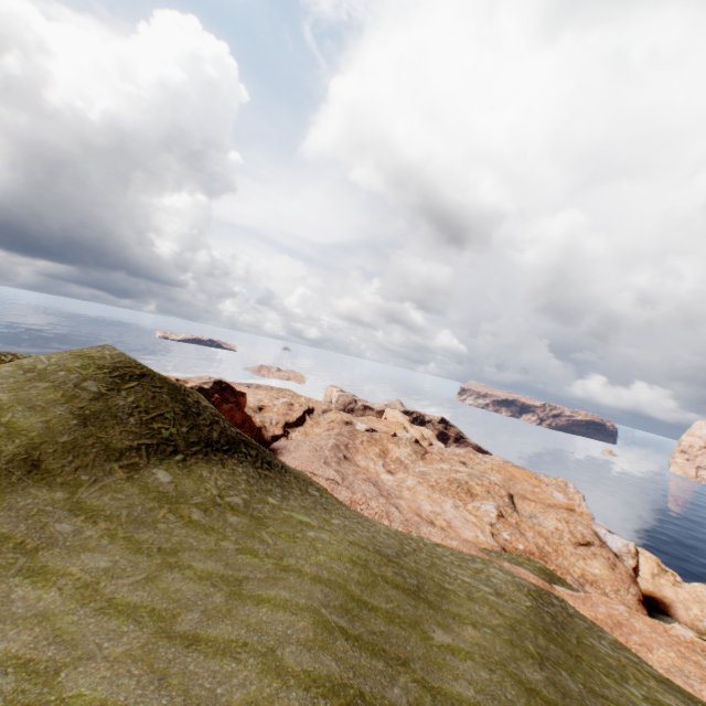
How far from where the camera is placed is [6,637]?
7.67 meters

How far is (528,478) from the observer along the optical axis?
184ft

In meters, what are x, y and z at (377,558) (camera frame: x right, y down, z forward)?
(1.29, 10.68, 18.33)

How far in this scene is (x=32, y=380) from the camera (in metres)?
20.4

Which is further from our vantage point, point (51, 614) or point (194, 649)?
point (51, 614)

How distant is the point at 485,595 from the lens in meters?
19.0

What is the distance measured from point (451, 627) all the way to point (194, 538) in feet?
36.1

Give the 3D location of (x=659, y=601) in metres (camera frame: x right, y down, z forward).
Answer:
(33.96, 27.59, 39.16)

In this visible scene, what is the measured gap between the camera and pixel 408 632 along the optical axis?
40.6ft

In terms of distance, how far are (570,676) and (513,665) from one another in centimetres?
331

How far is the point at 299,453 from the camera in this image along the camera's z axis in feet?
159

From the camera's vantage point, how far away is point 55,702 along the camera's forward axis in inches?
232

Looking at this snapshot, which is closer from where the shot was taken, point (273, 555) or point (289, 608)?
point (289, 608)

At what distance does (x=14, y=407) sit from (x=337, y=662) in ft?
64.1

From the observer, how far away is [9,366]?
2141 cm

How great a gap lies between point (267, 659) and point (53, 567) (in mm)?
7998

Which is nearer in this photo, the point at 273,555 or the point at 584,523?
the point at 273,555

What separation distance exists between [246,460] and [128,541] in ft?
40.0

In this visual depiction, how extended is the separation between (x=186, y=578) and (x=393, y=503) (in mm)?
24084

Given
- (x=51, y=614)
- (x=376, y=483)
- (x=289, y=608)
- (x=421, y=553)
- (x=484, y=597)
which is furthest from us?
(x=376, y=483)

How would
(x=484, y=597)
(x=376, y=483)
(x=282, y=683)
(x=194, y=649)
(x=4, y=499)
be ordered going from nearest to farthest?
1. (x=282, y=683)
2. (x=194, y=649)
3. (x=4, y=499)
4. (x=484, y=597)
5. (x=376, y=483)

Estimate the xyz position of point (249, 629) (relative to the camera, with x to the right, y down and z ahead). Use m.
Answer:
(-2.76, 7.39, 9.45)

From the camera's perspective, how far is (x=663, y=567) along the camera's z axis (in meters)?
55.3
